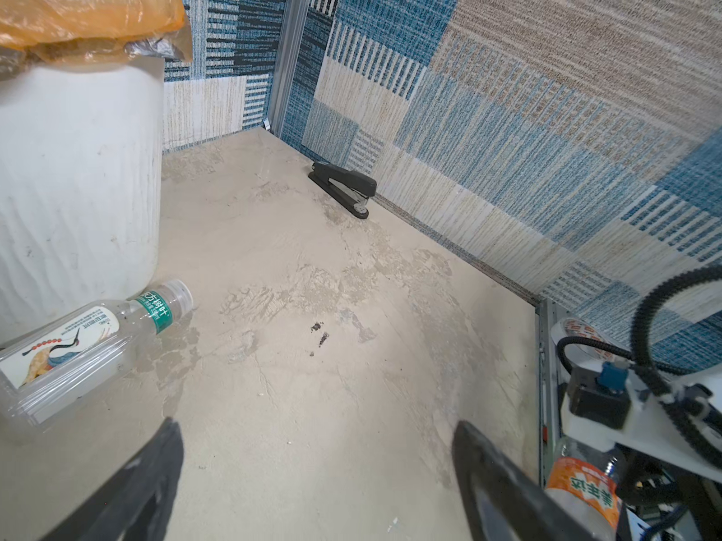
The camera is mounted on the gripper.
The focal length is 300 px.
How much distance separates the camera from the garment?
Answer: I can't tell, because I don't see any garment.
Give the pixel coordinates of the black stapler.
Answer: (x=344, y=188)
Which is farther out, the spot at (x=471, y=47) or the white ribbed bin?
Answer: The spot at (x=471, y=47) sits farther back.
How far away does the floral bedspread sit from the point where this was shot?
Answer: I don't see a floral bedspread.
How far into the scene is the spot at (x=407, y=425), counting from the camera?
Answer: 366 mm from the camera.
